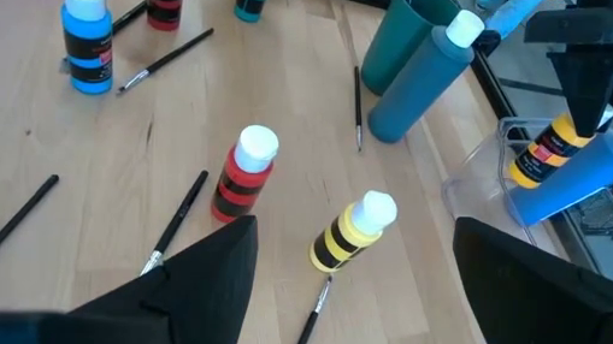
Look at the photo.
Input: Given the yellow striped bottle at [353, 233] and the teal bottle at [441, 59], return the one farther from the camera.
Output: teal bottle
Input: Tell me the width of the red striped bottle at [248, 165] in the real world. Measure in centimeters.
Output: 3.1
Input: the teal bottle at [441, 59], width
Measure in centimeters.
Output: 4.6
